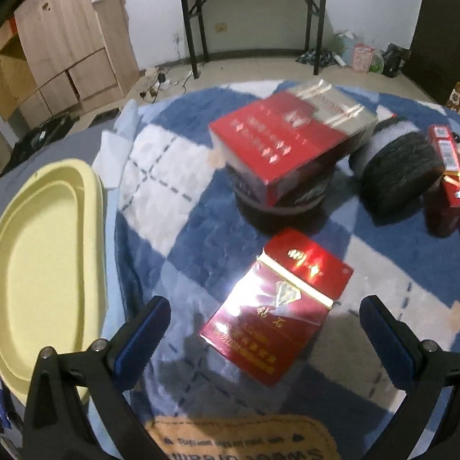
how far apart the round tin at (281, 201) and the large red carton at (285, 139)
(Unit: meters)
0.031 meters.
